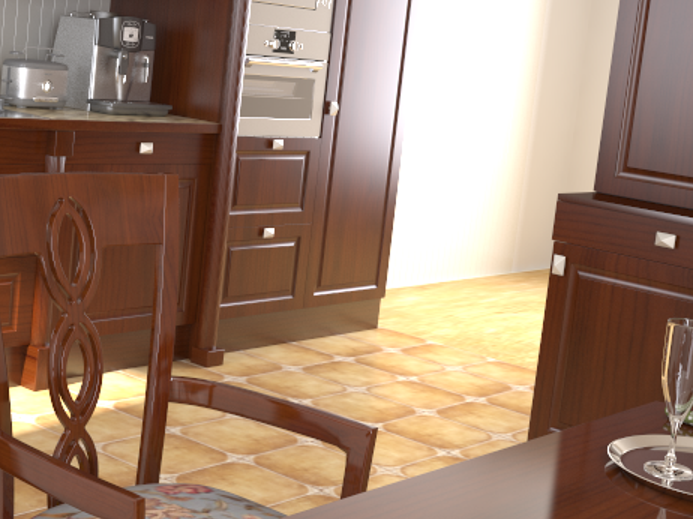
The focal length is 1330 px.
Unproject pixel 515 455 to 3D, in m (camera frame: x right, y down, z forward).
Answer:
(0.16, 0.19, 1.29)

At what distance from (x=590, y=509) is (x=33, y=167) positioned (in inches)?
115

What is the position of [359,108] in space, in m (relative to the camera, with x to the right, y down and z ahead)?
(0.05, -0.56, 4.94)

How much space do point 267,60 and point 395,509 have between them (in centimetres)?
350

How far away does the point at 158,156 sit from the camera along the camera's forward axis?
419 cm

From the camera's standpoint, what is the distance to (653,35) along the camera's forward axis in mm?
3432

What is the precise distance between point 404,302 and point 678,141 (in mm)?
2690

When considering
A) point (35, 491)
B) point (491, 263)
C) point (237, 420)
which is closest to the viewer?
point (35, 491)

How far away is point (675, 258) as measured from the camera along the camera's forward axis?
3255mm

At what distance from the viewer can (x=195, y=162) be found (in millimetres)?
4323

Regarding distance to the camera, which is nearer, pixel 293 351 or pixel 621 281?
pixel 621 281

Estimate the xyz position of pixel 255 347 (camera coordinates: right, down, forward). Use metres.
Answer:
(-0.33, 0.31, 4.77)

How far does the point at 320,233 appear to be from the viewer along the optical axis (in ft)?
16.1

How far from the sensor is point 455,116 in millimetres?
6457

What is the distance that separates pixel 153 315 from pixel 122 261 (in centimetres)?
253

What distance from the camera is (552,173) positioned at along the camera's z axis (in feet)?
23.9

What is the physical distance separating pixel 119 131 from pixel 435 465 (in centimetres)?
137

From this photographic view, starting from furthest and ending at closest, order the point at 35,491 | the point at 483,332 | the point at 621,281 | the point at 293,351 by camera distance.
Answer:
the point at 483,332
the point at 293,351
the point at 621,281
the point at 35,491

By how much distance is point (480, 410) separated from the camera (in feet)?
14.1

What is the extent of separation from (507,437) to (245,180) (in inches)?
49.6

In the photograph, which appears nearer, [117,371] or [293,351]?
[117,371]

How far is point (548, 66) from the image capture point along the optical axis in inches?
277

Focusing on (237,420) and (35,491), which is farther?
(237,420)
